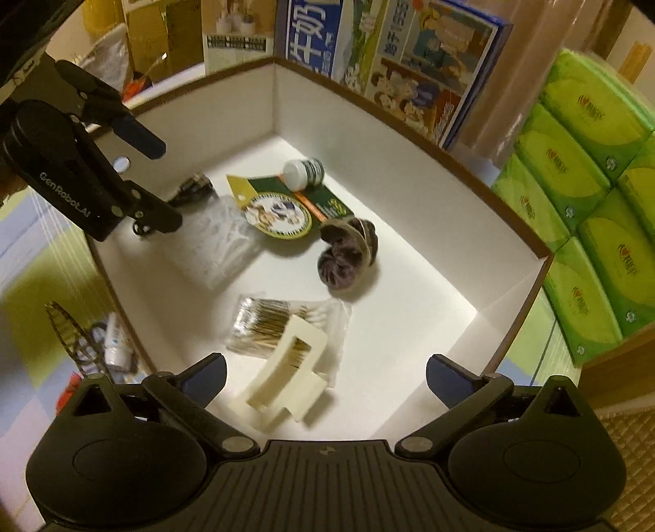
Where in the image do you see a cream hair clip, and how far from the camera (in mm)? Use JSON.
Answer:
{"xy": [287, 381], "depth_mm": 206}

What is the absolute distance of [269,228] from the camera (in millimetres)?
260

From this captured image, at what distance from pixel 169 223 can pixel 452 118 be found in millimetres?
320

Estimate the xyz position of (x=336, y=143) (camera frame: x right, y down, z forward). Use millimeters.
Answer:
(10, -145, 295)

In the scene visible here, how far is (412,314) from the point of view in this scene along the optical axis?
0.900 feet

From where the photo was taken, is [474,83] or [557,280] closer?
[474,83]

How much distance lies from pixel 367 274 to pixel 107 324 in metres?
0.245

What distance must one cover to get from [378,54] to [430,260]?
0.259 meters

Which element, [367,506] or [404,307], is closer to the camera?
[367,506]

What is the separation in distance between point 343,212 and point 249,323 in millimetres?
157

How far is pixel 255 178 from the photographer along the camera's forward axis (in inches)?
11.83

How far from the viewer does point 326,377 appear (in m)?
0.231

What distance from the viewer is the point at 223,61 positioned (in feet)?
1.288

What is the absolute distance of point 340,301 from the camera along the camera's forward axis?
0.269m

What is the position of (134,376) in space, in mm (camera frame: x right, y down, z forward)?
(-165, 80, 217)

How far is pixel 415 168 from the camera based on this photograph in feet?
0.794

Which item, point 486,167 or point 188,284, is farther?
point 486,167

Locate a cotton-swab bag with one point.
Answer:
[283,319]

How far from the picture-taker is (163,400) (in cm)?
7.1
